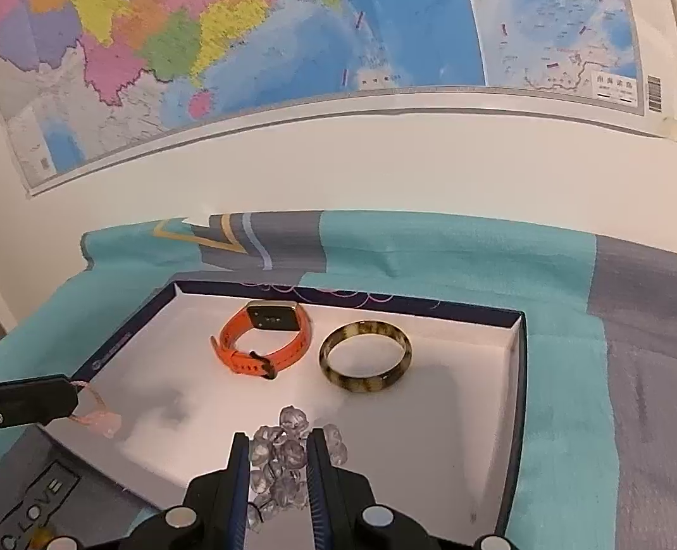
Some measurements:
Query: So how far away from us is the spot at pixel (359,300) in this picture? Measure in mm.
Result: about 276 millimetres
Query: So how far away from us is the spot at pixel (43,421) in this picture? Measure in mm.
Result: about 124 millimetres
Query: So how far away from us is the spot at pixel (293,18) in this picture? Measure in mm.
Result: about 289 millimetres
Query: So how far away from us is the spot at pixel (393,28) in this picture? Measure in mm.
Result: about 270 millimetres
